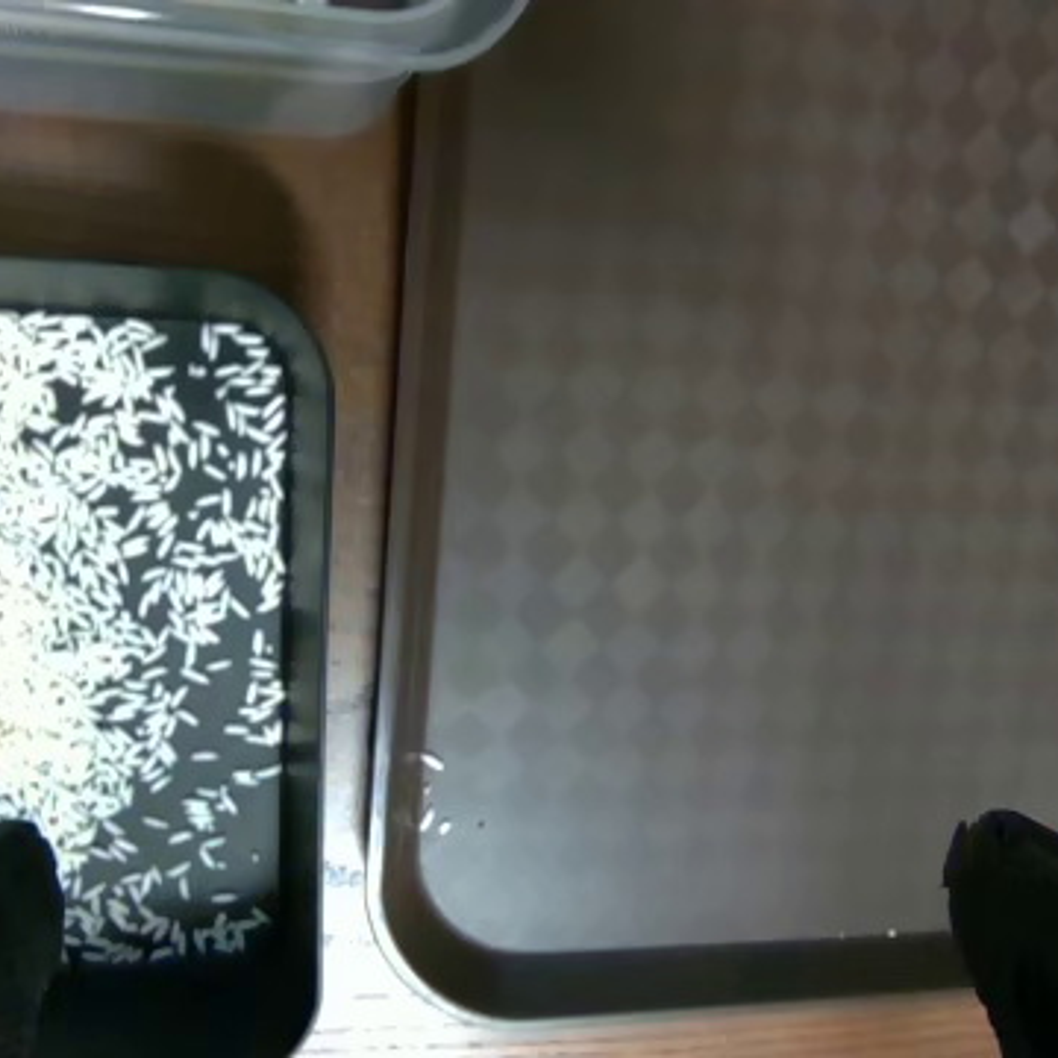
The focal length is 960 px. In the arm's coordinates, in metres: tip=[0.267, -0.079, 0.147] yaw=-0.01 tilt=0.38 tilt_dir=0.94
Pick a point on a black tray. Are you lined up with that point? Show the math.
Black tray: pixel (192, 1003)
Where the gripper would land: (356, 571)
Offset right in the picture ≈ -0.044 m
Offset up in the picture ≈ -0.112 m
Picture right, in the arm's axes = (cos(yaw), sin(yaw)) = (cos(-0.01), sin(-0.01)) = (1.000, -0.010)
Picture up, in the arm's axes = (-sin(yaw), cos(yaw)) = (0.010, 1.000)
Move = offset right × picture right + offset up × picture up = -0.044 × (1.000, -0.010) + (-0.112) × (0.010, 1.000) = (-0.045, -0.112) m
Target = tip + move = (0.267, -0.079) + (-0.045, -0.112) = (0.222, -0.191) m
Distance to move = √((-0.045)² + (-0.112)²) = 0.121 m
Lined up (within 0.02 m)? 0.121 ≥ 0.02, so no
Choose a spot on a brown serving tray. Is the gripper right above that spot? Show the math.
Brown serving tray: pixel (912, 289)
Where the gripper would land: (356, 571)
Offset right in the picture ≈ 0.153 m
Offset up in the picture ≈ 0.076 m
Picture right, in the arm's axes = (cos(yaw), sin(yaw)) = (cos(-0.01), sin(-0.01)) = (1.000, -0.010)
Picture up, in the arm's axes = (-sin(yaw), cos(yaw)) = (0.010, 1.000)
Move = offset right × picture right + offset up × picture up = 0.153 × (1.000, -0.010) + 0.076 × (0.010, 1.000) = (0.154, 0.074) m
Target = tip + move = (0.267, -0.079) + (0.154, 0.074) = (0.421, -0.005) m
Distance to move = √(0.154² + 0.074²) = 0.171 m
Lined up (within 0.02 m)? 0.171 ≥ 0.02, so no
